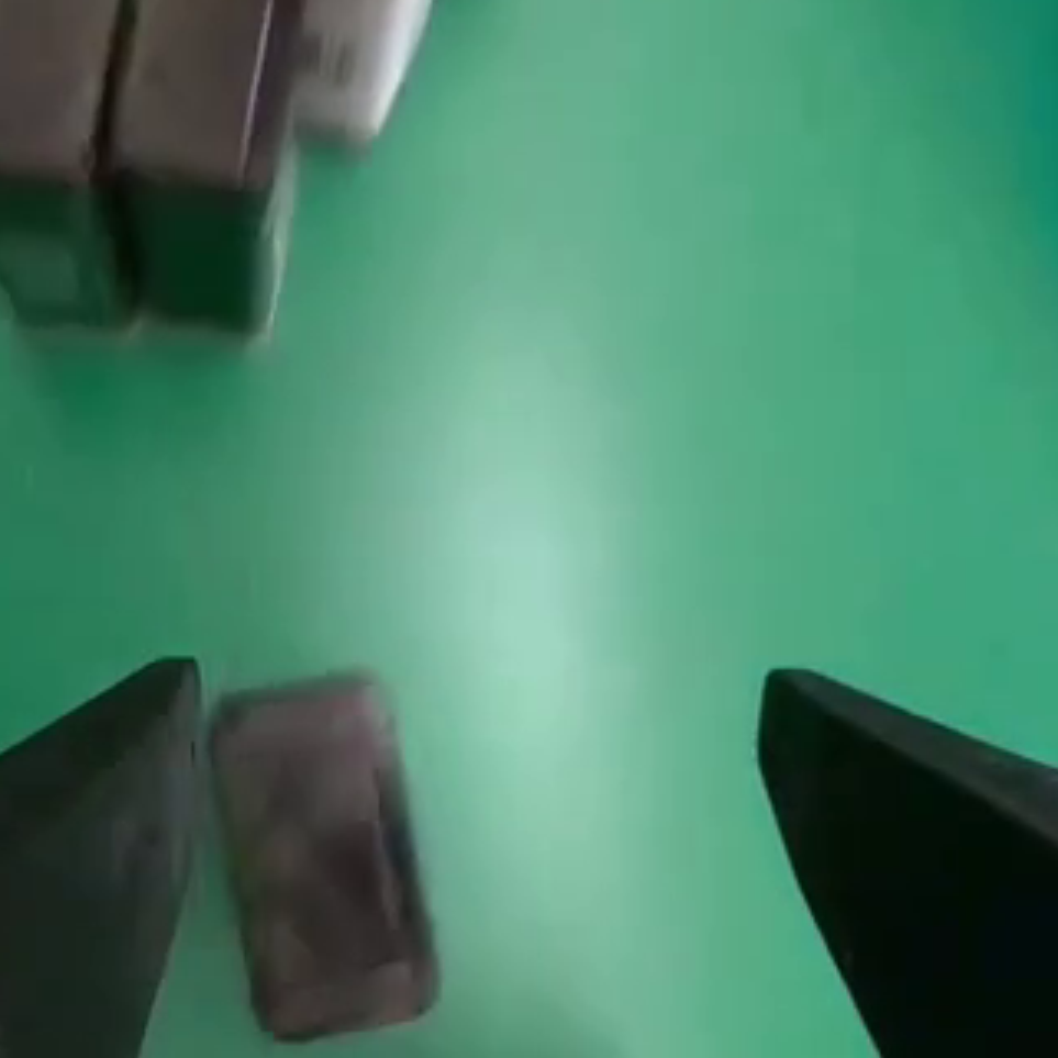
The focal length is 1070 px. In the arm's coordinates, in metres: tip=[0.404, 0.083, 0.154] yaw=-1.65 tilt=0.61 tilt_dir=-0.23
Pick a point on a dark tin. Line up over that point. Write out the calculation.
Dark tin: pixel (318, 855)
Going straight down, the gripper lands at: (414, 738)
Gap right in the image ~ -0.016 m
Gap up in the image ~ -0.018 m
Image right, in the arm's axes = (cos(yaw), sin(yaw)) = (cos(-1.65), sin(-1.65)) = (-0.079, -0.997)
Image up, in the arm's axes = (-sin(yaw), cos(yaw)) = (0.997, -0.079)
Move = gap right * image right + gap up * image up = -0.016 * (-0.079, -0.997) + (-0.018) * (0.997, -0.079) = (-0.017, 0.017) m
Goal = tip + move = (0.404, 0.083) + (-0.017, 0.017) = (0.387, 0.100) m
Length of the move = sqrt((-0.017)**2 + 0.017**2) = 0.024 m
Lined up before moving (within 0.02 m)? 0.024 >= 0.02, so no
